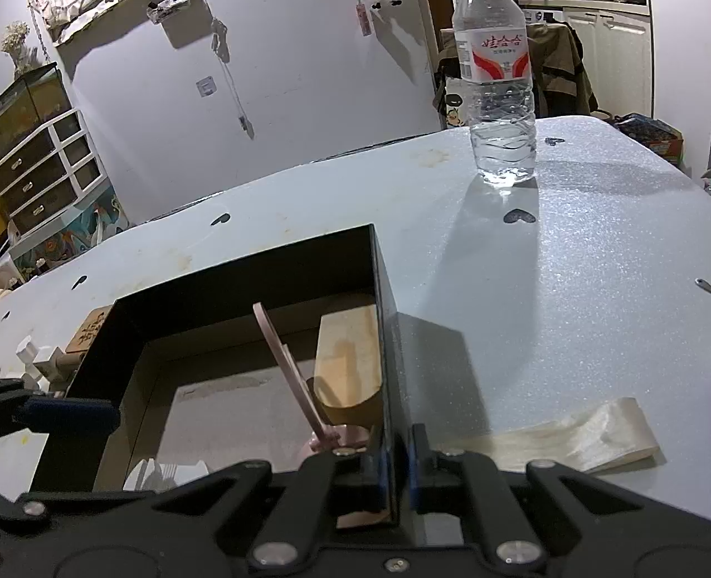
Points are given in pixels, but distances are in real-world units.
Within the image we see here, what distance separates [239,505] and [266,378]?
0.20 metres

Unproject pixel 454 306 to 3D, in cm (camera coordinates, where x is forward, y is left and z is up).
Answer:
(26.6, -6.4, -1.1)

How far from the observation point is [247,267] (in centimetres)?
25.6

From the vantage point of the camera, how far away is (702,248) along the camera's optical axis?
24.0 centimetres

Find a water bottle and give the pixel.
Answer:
(501, 73)

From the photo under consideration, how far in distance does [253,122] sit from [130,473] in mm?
1174

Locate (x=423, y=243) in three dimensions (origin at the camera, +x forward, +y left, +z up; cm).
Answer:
(33.3, -5.5, 3.7)

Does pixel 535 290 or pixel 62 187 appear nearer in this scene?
pixel 535 290

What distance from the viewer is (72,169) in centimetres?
105.2

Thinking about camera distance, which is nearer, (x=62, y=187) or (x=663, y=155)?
(x=62, y=187)

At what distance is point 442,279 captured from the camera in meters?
0.29

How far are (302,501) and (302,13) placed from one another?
1.25 metres

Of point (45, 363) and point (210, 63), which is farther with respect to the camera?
point (210, 63)

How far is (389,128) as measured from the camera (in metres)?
1.21

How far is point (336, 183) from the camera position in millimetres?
480

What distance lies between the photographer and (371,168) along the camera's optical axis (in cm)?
49.1

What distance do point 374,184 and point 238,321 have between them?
0.24m

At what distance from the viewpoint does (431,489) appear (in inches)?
3.18
